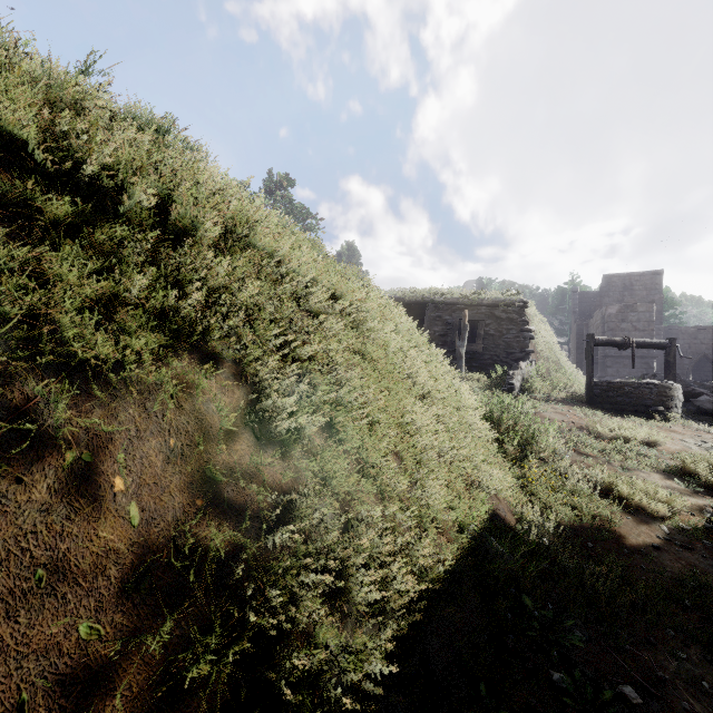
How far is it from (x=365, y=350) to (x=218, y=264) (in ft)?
4.93

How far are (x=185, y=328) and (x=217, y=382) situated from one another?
12.0 inches

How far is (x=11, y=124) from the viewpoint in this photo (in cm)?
137

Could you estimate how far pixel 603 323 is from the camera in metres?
25.1

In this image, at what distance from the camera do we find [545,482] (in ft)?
15.1

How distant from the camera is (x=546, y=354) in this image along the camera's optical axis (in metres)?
13.1

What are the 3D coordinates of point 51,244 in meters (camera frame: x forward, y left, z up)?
(1.50, 1.28, 0.47)

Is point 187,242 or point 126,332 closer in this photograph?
point 126,332

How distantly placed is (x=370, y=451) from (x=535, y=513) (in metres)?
2.56

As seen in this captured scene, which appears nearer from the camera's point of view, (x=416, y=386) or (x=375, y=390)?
(x=375, y=390)

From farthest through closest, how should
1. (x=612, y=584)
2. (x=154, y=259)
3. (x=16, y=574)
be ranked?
(x=612, y=584) → (x=154, y=259) → (x=16, y=574)

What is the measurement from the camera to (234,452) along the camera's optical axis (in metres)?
1.68

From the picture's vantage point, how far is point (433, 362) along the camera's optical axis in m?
4.74

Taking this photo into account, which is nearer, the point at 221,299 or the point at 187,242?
the point at 187,242

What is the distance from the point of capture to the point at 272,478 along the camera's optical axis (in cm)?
176

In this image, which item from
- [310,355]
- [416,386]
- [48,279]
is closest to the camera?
[48,279]

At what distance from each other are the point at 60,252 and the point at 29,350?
497mm

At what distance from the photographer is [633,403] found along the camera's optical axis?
862 cm

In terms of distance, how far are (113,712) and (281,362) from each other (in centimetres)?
157

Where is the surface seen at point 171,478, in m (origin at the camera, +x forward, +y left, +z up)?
(1.47, 0.77, -0.50)

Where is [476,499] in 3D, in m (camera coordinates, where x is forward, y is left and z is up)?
(3.19, -1.07, -1.28)

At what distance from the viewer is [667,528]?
380 centimetres

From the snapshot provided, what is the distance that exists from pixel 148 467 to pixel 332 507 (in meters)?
0.91
